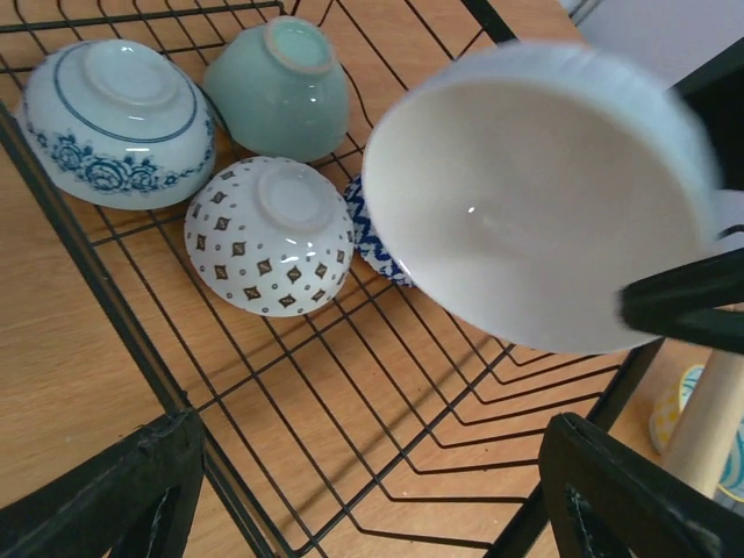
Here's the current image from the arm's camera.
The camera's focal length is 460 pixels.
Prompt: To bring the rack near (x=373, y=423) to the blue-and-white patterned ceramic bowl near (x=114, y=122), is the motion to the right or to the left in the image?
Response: Left

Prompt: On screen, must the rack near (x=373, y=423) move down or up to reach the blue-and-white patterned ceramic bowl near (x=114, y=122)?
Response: Up

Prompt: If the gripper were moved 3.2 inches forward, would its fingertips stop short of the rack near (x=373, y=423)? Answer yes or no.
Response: Yes

